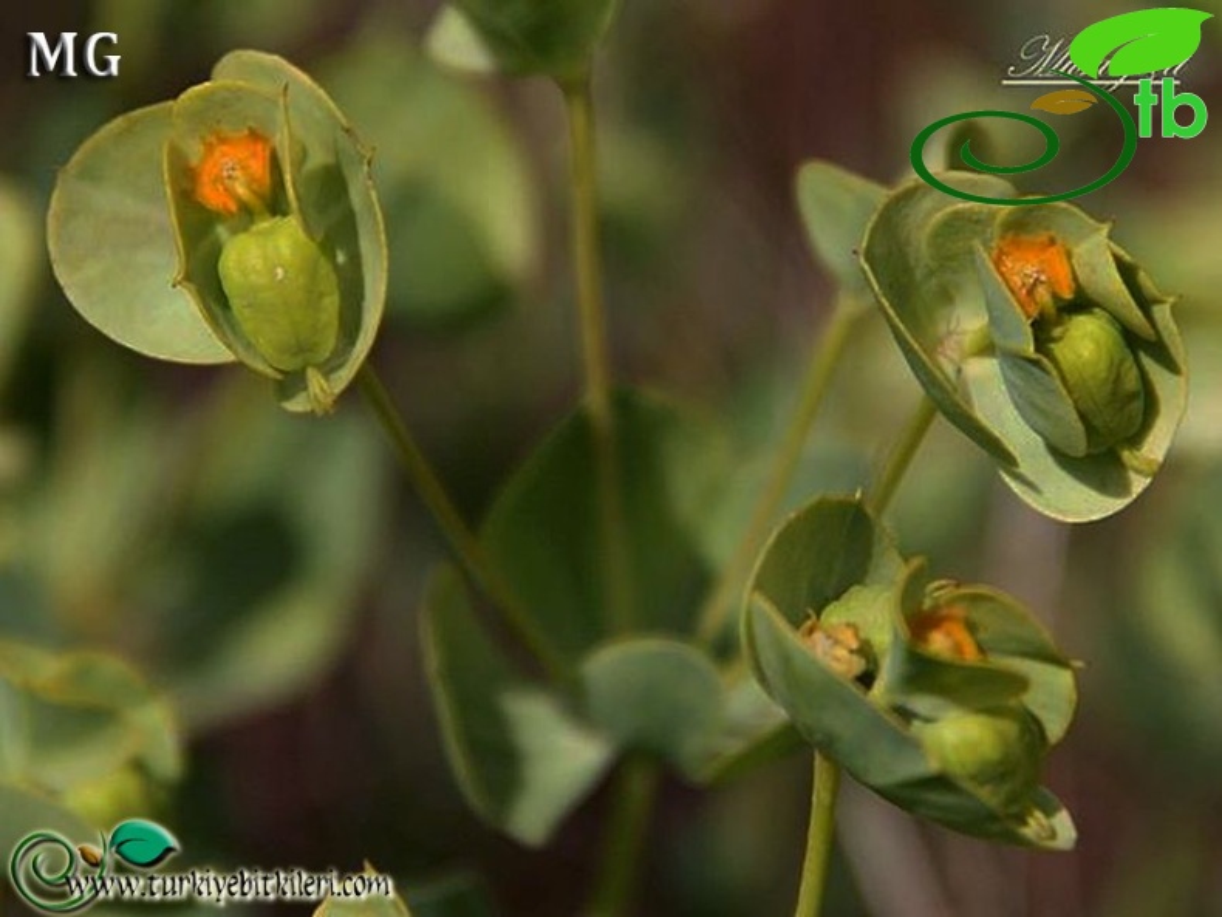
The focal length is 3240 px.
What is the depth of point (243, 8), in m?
0.139
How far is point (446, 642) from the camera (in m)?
0.107
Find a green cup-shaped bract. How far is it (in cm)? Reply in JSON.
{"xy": [181, 240], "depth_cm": 9.1}
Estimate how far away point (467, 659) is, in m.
0.109
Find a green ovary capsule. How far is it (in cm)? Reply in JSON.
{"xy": [282, 293], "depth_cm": 9.1}
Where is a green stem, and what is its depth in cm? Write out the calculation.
Position in the image: (597, 344)
Opposite edges: (579, 79), (621, 627)
Apparent size = sqrt((621 - 579)^2 + (627 - 79)^2) = 550 px
Actual size: about 1.8 cm
Distance from the camera = focal length * actual size / apparent size = 3240 * 1.8 / 550 = 10.6 cm
